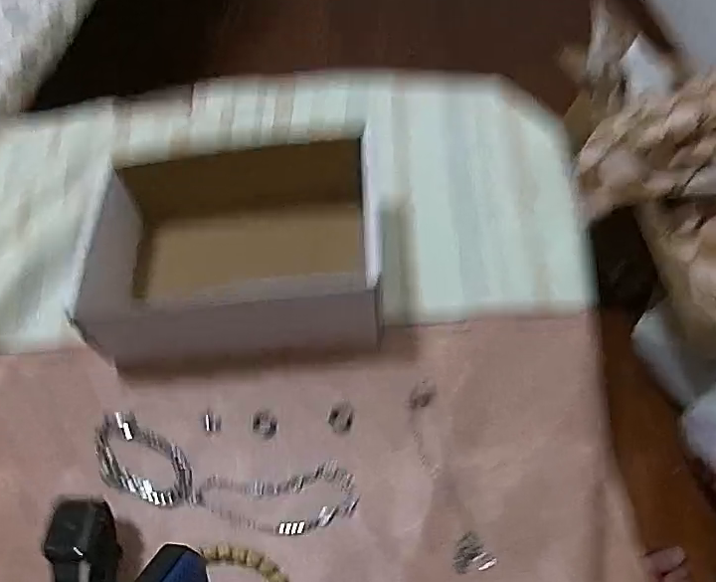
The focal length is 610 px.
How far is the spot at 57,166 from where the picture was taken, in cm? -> I'd say 49.2 cm.
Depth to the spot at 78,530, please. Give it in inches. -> 11.2 in.
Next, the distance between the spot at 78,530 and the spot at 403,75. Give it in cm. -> Looks like 112.8 cm.
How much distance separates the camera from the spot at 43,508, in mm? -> 338 mm, roughly.
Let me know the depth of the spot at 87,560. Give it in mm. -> Its depth is about 278 mm.
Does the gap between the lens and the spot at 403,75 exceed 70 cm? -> Yep
